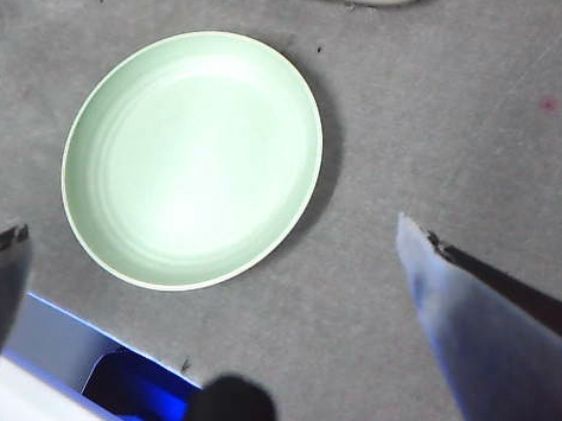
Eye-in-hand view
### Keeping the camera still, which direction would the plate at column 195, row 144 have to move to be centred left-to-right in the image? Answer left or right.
Right

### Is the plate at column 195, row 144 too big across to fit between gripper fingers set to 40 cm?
No

